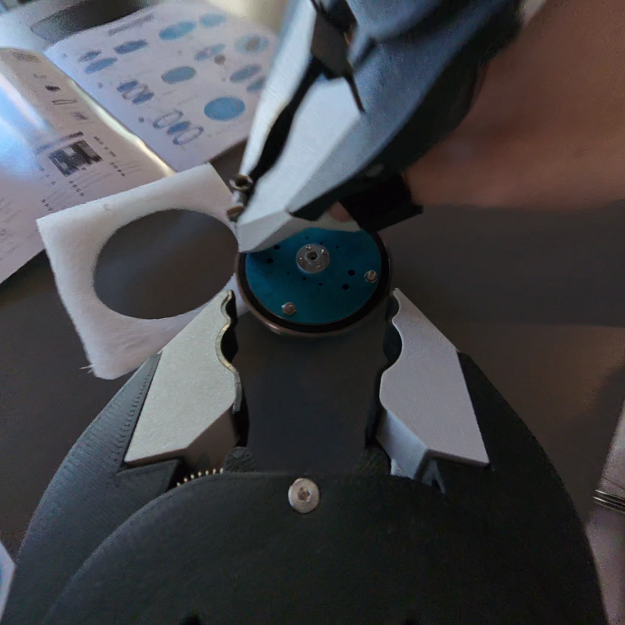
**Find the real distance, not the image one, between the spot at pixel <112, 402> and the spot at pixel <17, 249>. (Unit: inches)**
About 8.0 in apart.

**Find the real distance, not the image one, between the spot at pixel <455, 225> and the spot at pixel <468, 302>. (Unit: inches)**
About 2.5 in apart.

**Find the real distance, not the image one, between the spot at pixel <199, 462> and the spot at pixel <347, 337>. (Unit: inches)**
About 4.5 in apart.

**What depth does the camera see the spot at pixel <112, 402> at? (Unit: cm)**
Maybe 7.3 cm.

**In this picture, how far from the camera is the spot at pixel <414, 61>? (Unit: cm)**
6.0 cm or so.

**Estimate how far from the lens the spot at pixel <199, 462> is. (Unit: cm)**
It's 6.5 cm away.

